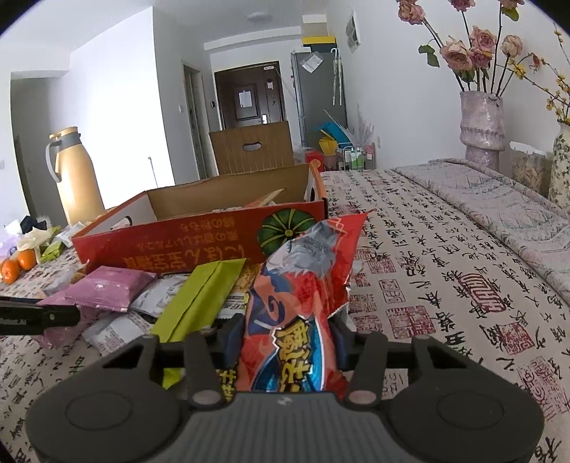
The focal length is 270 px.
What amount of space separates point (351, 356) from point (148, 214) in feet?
1.59

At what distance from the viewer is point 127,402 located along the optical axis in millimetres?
47

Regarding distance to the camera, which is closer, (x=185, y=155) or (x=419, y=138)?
(x=419, y=138)

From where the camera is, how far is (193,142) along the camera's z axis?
3243mm

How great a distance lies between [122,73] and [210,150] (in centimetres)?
192.2

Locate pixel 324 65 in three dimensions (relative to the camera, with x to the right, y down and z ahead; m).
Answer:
(0.439, -2.173, 2.416)

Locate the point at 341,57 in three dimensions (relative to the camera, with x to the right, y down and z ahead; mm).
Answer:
(618, -2224, 2299)

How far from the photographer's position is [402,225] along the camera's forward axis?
1.110ft

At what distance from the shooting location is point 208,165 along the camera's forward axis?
3.79 meters

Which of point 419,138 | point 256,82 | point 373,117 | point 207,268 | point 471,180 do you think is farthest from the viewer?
point 256,82

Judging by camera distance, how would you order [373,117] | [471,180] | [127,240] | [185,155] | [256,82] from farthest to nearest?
1. [256,82]
2. [185,155]
3. [373,117]
4. [471,180]
5. [127,240]

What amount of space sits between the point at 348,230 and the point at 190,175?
133.59 inches

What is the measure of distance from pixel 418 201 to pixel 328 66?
2.88 m

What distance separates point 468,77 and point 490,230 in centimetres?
43.1

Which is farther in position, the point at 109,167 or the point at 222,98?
the point at 222,98

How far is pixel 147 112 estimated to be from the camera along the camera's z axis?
2.27 meters

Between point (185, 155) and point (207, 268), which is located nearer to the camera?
point (207, 268)

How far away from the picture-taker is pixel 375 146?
1847 mm

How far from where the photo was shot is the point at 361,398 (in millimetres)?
55

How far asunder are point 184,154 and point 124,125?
2.875ft

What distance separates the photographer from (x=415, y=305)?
0.20 meters

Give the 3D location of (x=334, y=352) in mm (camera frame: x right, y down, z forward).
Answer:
(20, 38, 101)

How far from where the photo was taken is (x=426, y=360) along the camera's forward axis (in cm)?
6.9
